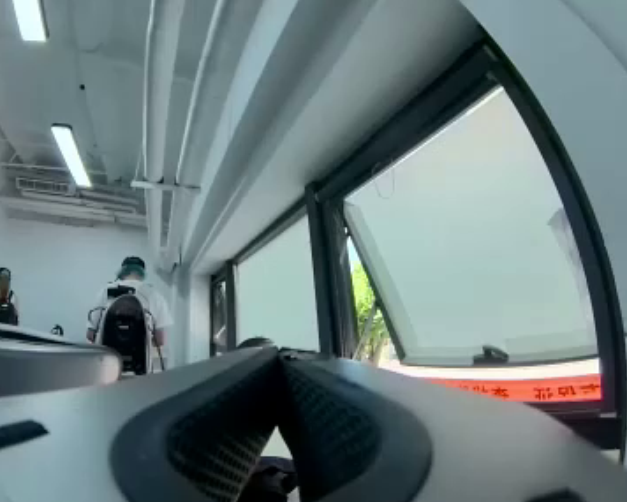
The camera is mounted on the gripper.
Query: depth of the spot at 353,161
A rough figure will do.
Result: 954 mm
Query: Find the distance between the spot at 208,349 and the camera. A rough figure will do.
Result: 3025 mm
Query: Would you say the spot at 41,194 or the spot at 353,48 is farther from the camera?
Result: the spot at 41,194
Query: For this image, determine the depth of the spot at 284,143. A rough figure will do.
Result: 901 mm
Query: I want the depth gap: how far behind the spot at 434,88 is the spot at 187,309? A rough figure will do.
Result: 2431 mm
